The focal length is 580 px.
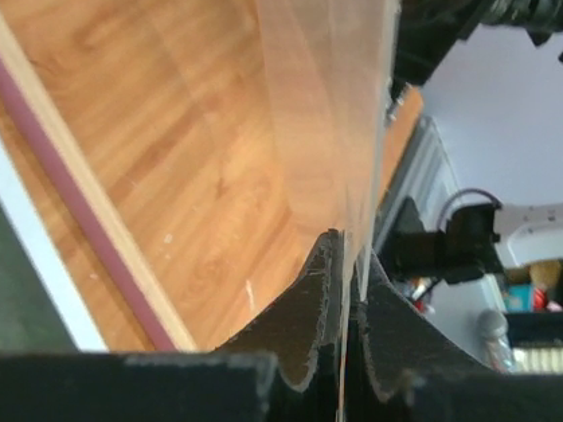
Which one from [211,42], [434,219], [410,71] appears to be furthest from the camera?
[434,219]

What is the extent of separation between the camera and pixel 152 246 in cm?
43.6

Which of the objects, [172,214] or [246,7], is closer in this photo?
[172,214]

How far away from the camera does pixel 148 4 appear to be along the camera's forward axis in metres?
0.46

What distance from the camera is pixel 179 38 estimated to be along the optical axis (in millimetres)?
483

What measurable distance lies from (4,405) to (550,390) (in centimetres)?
3.1

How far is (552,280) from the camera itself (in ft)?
14.14

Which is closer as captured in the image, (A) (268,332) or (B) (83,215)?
(A) (268,332)

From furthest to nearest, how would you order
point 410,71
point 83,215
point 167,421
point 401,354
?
point 410,71, point 83,215, point 401,354, point 167,421

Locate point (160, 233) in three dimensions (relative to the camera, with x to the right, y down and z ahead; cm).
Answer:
(-8.8, 1.6, 44.4)

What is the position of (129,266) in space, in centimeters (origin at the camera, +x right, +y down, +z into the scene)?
(-9.7, 3.5, 39.3)

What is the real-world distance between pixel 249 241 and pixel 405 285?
0.32 meters

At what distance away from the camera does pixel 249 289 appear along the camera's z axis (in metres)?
0.52

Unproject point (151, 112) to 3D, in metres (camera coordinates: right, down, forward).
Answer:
(-0.097, -0.075, 0.448)

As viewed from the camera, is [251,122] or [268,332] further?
[251,122]

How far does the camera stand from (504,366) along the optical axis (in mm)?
1006

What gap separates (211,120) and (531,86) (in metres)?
0.59

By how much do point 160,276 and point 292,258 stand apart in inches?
6.69

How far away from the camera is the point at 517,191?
99.5 cm

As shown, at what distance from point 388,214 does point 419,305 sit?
0.446ft

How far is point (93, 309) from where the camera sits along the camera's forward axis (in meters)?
0.39

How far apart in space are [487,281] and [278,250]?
676 millimetres

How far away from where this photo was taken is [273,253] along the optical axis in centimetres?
55.4
